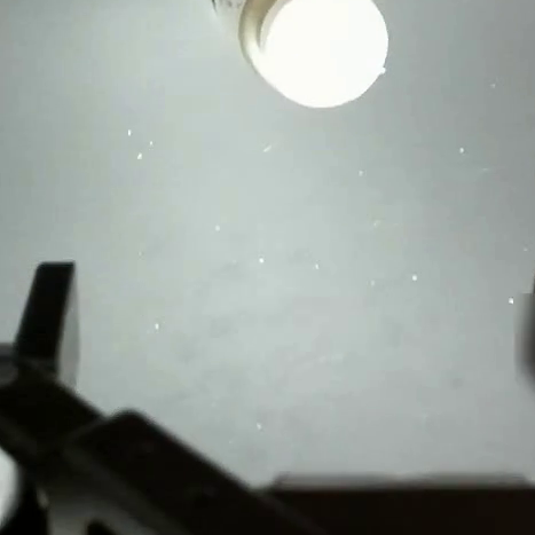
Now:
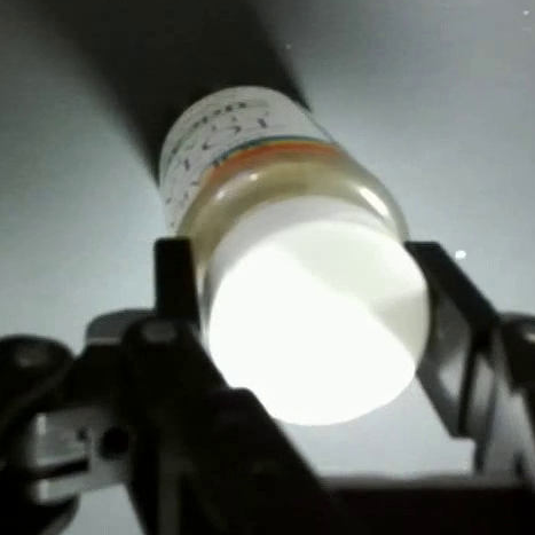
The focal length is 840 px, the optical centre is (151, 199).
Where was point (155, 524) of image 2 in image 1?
on the gripper
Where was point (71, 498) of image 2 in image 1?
on the gripper
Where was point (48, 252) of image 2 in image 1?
[107, 27]
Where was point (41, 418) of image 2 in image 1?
on the gripper
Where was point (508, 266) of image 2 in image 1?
[409, 80]
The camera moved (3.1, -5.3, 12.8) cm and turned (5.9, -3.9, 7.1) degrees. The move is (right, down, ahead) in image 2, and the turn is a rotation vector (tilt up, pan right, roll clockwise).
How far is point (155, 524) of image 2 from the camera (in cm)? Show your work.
Match in image 1: it moves with the camera, so can't triangulate
Depth ~ 11.1 cm
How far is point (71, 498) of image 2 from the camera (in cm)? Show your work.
Match in image 1: it moves with the camera, so can't triangulate
Depth ~ 12.0 cm
